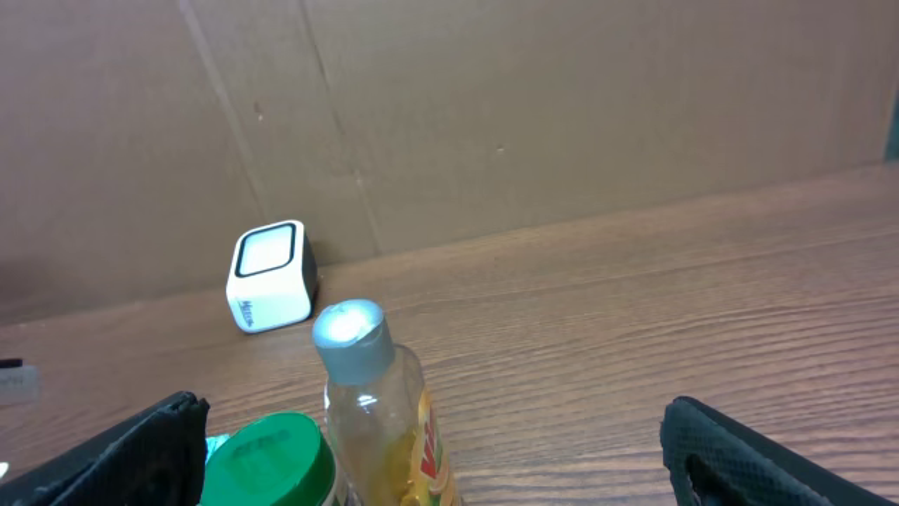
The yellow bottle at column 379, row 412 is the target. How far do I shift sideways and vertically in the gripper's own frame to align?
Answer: The in-plane displacement from the gripper axis to the yellow bottle at column 379, row 412 amounts to 28 mm left and 71 mm down.
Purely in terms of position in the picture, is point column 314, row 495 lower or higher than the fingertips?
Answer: Point column 314, row 495 is lower in the picture.
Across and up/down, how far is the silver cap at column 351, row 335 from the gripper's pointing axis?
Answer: In the end effector's frame, pointing the fingers straight at the silver cap at column 351, row 335 calls for a shift of 38 mm left and 36 mm down.
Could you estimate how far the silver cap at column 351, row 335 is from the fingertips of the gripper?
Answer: 96 mm away.
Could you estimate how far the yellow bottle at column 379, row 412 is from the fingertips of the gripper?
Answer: 107 mm away.
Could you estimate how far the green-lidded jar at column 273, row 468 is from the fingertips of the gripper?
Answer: 181 mm away.
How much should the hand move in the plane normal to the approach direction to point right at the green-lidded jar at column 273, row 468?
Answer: Move the gripper 89 mm left and 127 mm down.
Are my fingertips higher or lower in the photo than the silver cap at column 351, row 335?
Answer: The fingertips are lower in the photo.
